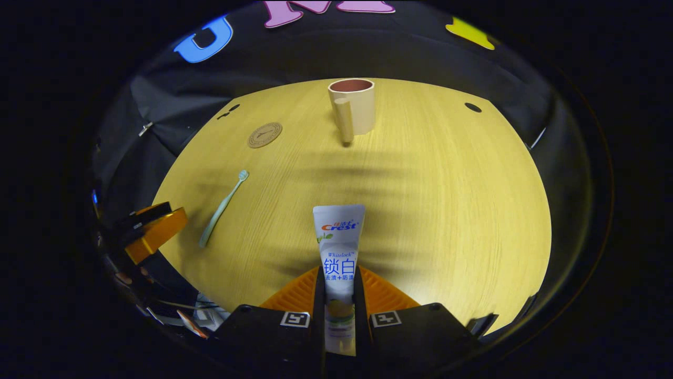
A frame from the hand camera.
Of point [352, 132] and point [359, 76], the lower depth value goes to point [352, 132].
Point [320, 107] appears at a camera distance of 36.9 centimetres.
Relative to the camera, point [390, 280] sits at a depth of 17.1 centimetres.
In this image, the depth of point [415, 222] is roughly 20.1 centimetres.
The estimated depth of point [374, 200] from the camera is 22.7 centimetres.
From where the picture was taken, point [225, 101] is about 60.4 centimetres away.
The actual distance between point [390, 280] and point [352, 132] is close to 24.1 centimetres.
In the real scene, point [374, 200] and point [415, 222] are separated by 6.5 centimetres, point to point.
